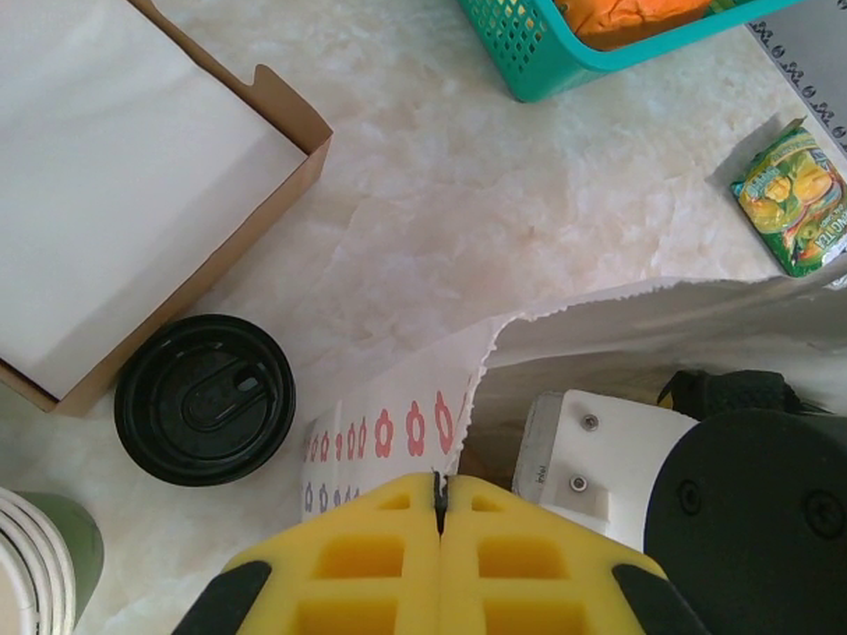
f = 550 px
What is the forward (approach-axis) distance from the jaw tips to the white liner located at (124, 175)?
0.247 meters
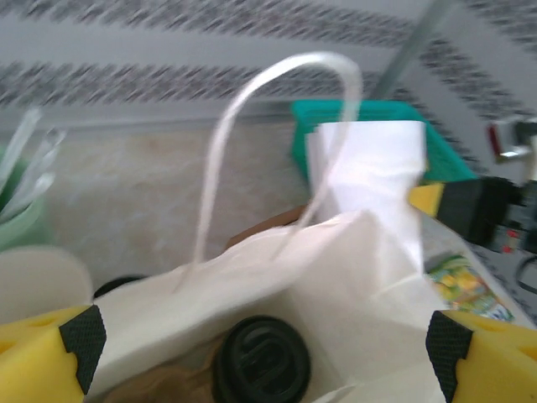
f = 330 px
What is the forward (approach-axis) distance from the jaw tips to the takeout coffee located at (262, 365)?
0.135 meters
